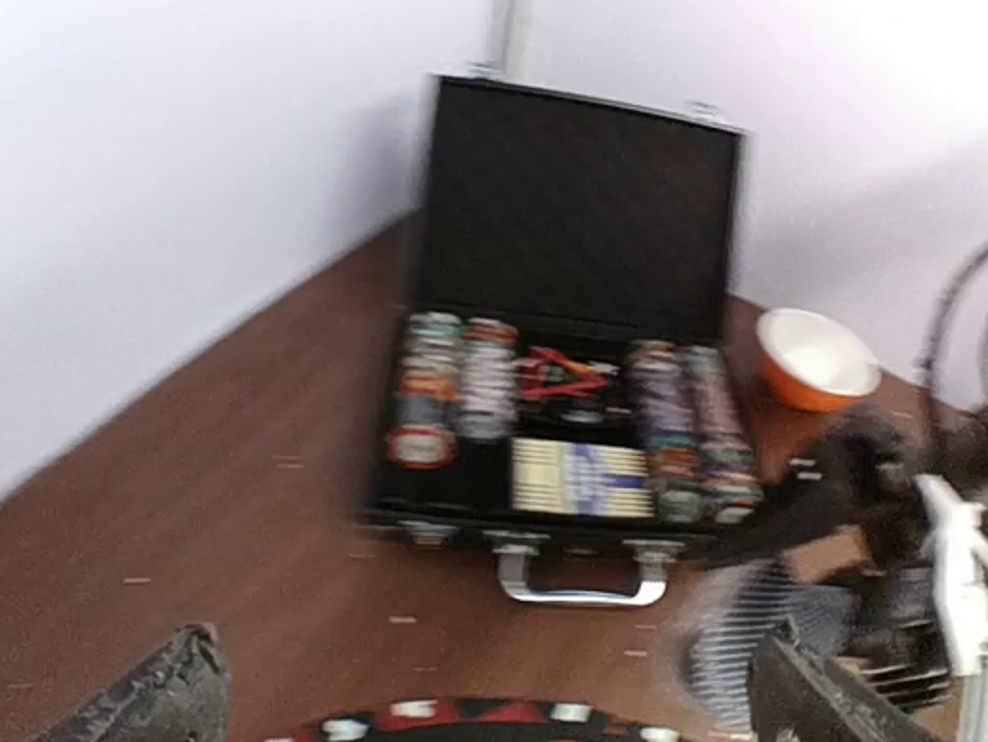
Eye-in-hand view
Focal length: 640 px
The distance from the camera to the case handle is 40.8 cm.
Measured sideways from the fingers, the position of the case handle is 10.9 cm to the right.
